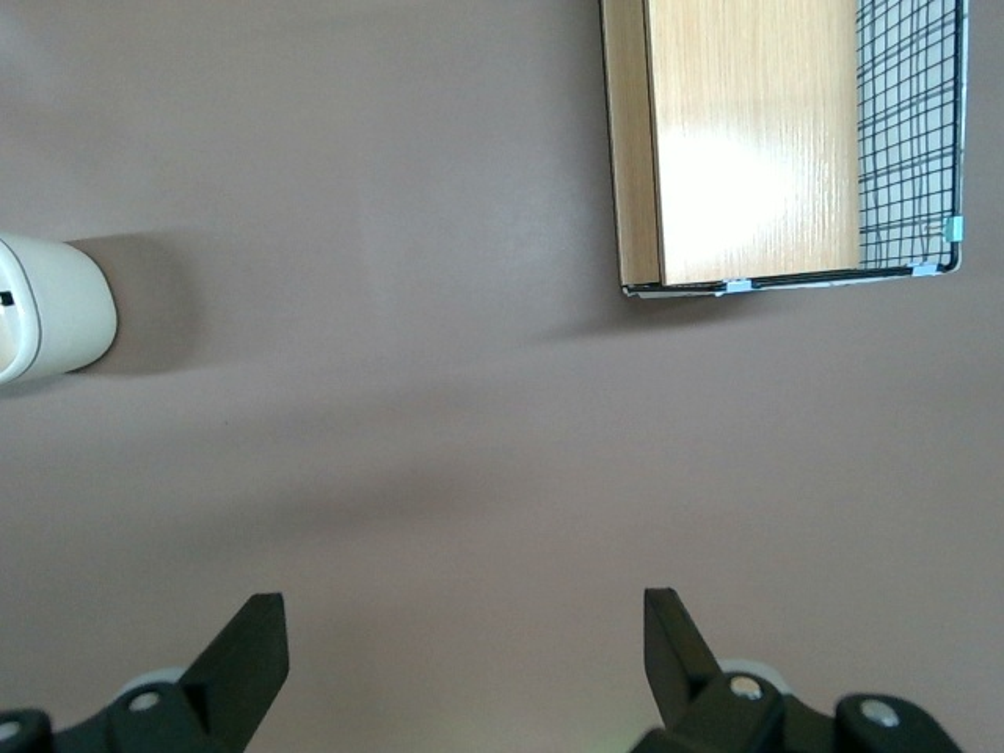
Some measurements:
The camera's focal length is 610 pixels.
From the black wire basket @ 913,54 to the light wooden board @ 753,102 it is 102 mm.
